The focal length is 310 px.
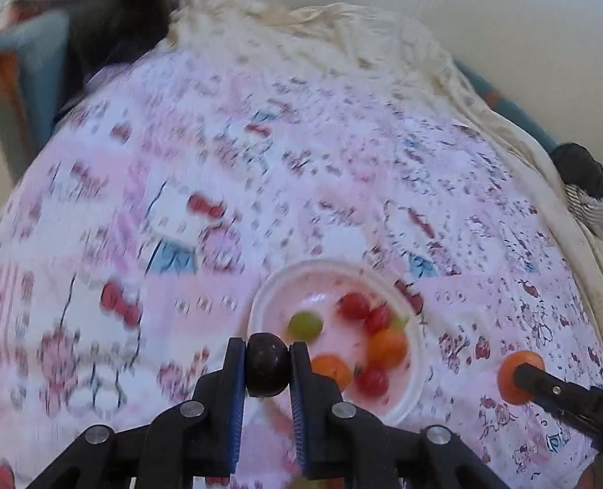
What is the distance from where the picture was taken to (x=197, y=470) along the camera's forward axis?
0.058m

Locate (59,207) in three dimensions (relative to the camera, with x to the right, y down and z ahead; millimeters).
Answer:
(-245, -45, 249)

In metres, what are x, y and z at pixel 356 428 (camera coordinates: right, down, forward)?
(0.015, 0.046, 0.069)

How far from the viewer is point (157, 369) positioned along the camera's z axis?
0.234 metres

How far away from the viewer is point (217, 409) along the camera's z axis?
74 millimetres

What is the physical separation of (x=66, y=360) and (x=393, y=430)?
25.7cm

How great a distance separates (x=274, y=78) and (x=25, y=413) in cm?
82.2

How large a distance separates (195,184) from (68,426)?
304 mm

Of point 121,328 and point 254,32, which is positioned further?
point 254,32

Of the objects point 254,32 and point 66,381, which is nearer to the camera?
point 66,381

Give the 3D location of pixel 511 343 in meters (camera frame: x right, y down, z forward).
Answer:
(0.317, 0.136, 0.369)

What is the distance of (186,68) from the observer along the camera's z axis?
54.9 centimetres

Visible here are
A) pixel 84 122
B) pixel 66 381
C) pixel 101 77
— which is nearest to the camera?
pixel 66 381

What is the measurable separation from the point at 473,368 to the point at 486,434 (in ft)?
0.312

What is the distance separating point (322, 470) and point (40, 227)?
0.320 m

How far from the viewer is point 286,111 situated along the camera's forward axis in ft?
1.870

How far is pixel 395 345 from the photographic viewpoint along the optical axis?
0.972 feet

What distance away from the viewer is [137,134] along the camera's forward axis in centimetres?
36.0

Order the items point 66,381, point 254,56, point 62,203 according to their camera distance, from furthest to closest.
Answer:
point 254,56, point 62,203, point 66,381

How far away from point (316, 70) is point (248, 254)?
766 millimetres

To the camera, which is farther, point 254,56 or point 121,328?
point 254,56

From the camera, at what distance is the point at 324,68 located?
88.6cm

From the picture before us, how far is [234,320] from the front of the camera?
0.278 m
